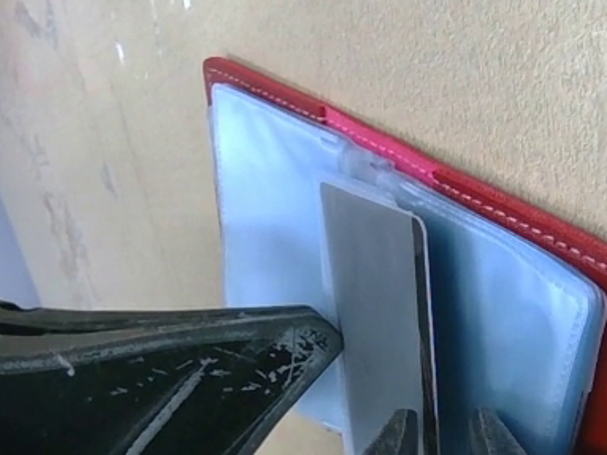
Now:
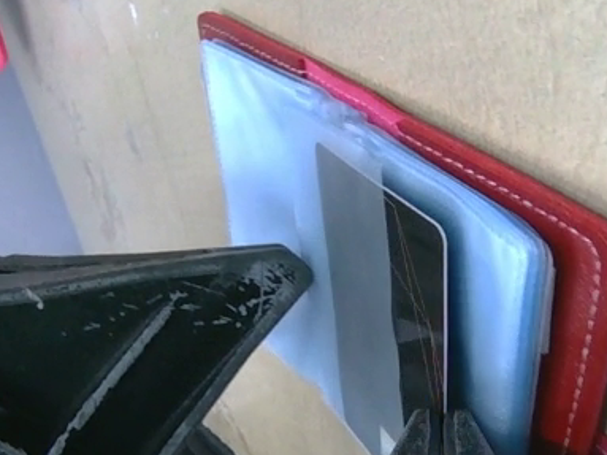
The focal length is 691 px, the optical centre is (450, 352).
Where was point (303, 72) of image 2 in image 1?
[323, 119]
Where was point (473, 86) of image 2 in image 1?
[510, 139]
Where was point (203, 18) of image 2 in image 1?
[210, 63]
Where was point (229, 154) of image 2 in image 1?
[237, 201]
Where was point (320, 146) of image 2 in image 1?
[342, 191]
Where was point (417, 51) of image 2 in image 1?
[451, 104]
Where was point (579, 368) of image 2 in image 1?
out of view
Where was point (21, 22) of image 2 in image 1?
out of view
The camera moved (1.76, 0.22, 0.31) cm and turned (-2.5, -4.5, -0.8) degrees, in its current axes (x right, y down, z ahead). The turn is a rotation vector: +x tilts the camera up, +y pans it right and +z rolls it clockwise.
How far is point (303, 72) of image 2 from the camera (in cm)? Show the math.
Match in image 1: (323, 119)
Lens distortion: small
With the camera's turn undone = (323, 119) rotated by (2.5, 4.5, 0.8) degrees = (380, 86)
Disparity in x = 380 - 303 = 77 px
Pixels from centre = 380 - 450 = -70 px
Depth = (focal length * move right - pixels from centre * move ahead) / disparity = (691 * 1.76 - (-70) * 0.31) / 77 = (1216.16 - (-21.7)) / 77 = 1237.86 / 77 = 16.1 cm
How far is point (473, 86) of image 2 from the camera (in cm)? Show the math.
Match in image 1: (510, 139)
Lens distortion: small
With the camera's turn undone = (510, 139) rotated by (2.5, 4.5, 0.8) degrees = (570, 104)
Disparity in x = 570 - 473 = 97 px
Pixels from centre = 570 - 450 = 120 px
Depth = (focal length * move right - pixels from centre * move ahead) / disparity = (691 * 1.76 - 120 * 0.31) / 97 = (1216.16 - 37.2) / 97 = 1178.96 / 97 = 12.2 cm
